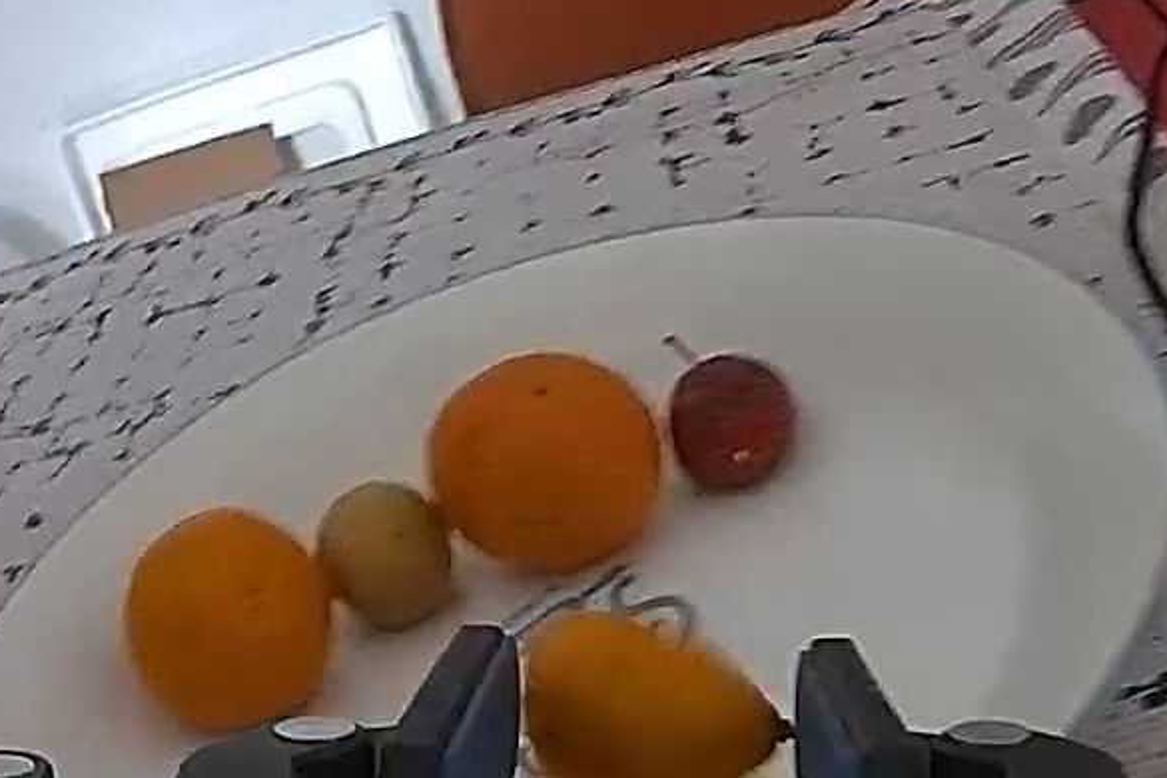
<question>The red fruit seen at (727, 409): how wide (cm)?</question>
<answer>Roughly 2.3 cm.</answer>
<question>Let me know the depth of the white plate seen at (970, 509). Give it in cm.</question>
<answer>It's about 24.0 cm away.</answer>
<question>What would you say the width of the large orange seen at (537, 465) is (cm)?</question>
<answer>Approximately 4.2 cm.</answer>
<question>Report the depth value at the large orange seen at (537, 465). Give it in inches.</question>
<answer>The large orange seen at (537, 465) sits about 10.2 in away.</answer>
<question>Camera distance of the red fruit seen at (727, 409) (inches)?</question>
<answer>It's 10.7 in away.</answer>
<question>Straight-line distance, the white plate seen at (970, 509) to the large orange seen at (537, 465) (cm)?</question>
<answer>That's roughly 7.5 cm.</answer>
